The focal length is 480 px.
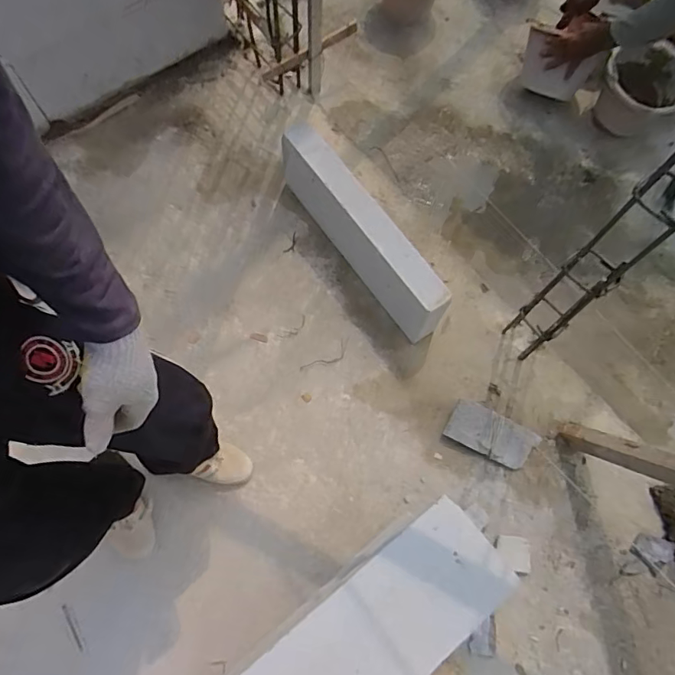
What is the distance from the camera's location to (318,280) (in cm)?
128.2

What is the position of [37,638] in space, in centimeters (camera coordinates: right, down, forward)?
(-59.5, 59.7, 93.0)

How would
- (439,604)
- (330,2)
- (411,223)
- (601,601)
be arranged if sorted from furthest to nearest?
(330,2) > (411,223) > (601,601) > (439,604)

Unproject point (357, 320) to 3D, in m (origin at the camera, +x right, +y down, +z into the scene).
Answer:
(0.050, -0.043, 1.248)

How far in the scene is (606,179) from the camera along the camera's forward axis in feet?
4.539

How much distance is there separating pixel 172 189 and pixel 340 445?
847mm

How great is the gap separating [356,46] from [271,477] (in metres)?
1.324

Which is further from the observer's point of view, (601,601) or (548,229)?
(548,229)

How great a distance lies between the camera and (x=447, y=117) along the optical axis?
4.713ft

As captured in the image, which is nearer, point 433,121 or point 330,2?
point 433,121

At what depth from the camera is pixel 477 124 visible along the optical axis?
143.4cm

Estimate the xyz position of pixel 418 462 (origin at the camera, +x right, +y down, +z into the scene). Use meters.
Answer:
(0.187, 0.292, 1.110)

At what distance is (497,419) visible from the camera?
111.1 cm

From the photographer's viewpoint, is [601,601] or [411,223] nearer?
[601,601]

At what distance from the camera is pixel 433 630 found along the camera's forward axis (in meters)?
0.804

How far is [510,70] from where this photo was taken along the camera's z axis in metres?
1.461

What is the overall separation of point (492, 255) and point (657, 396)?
54.6 centimetres

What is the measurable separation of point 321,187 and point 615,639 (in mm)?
1199

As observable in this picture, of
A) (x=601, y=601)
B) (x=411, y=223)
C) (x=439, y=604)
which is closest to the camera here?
(x=439, y=604)

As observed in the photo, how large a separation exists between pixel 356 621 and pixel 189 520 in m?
0.439

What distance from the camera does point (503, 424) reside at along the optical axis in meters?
1.107

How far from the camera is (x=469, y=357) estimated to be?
1212 mm

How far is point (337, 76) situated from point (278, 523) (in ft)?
4.322
